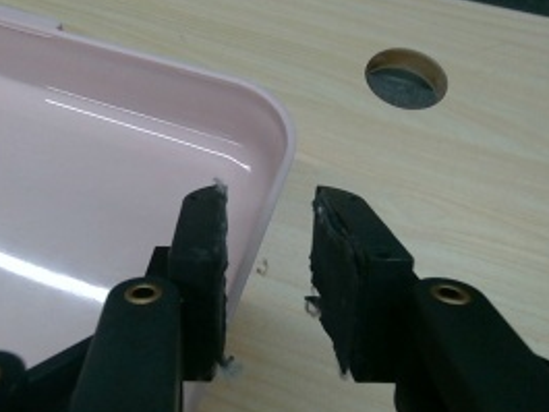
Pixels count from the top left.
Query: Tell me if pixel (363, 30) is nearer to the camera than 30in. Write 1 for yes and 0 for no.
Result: 1
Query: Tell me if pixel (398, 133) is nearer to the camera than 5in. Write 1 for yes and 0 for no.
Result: 0
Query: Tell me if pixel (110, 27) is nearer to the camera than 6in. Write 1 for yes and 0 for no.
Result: 0
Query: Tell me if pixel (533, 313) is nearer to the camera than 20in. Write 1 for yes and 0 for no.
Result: 1
